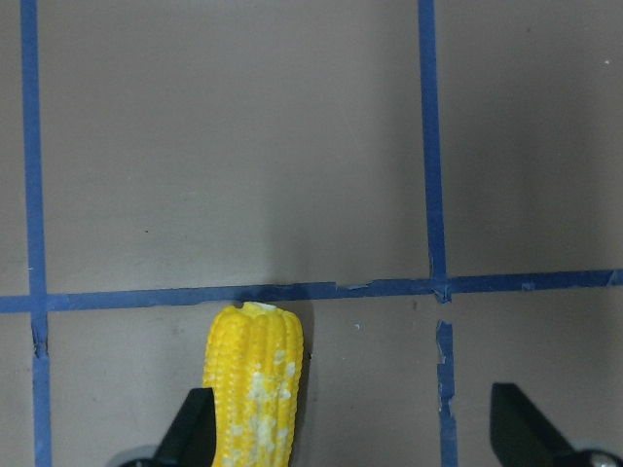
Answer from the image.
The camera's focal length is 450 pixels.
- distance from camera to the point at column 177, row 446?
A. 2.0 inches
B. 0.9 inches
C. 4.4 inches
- C
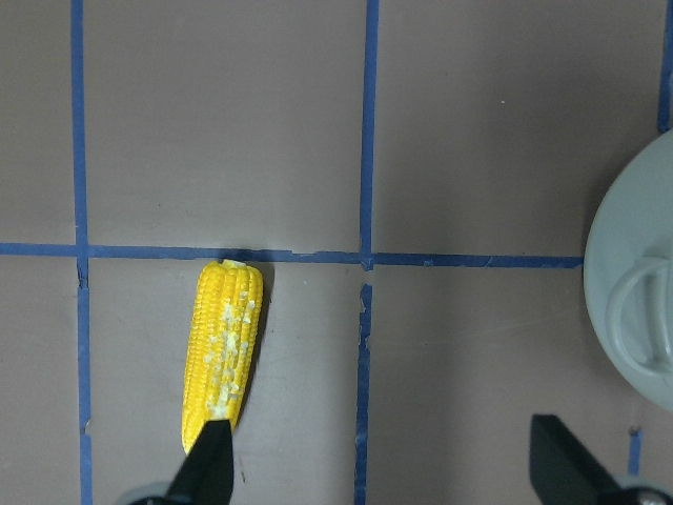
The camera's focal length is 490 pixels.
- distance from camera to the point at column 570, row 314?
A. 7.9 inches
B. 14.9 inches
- B
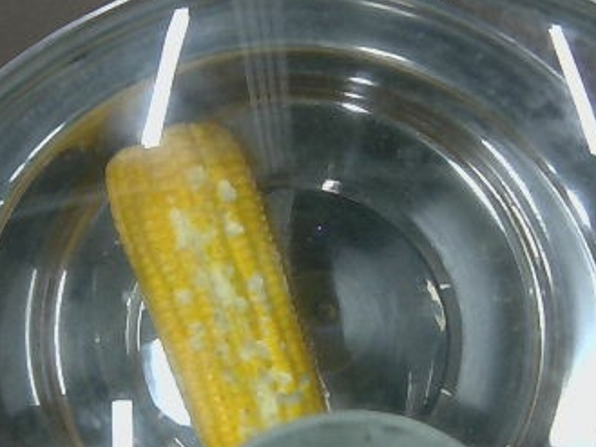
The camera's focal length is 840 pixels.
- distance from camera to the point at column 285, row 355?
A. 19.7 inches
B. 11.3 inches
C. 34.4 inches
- B
